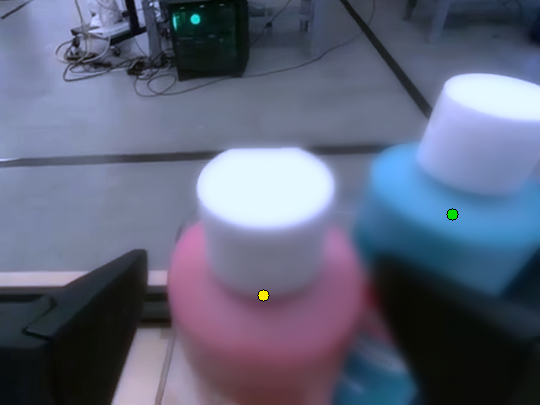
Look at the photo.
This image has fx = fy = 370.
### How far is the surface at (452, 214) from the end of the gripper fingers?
5.1 centimeters

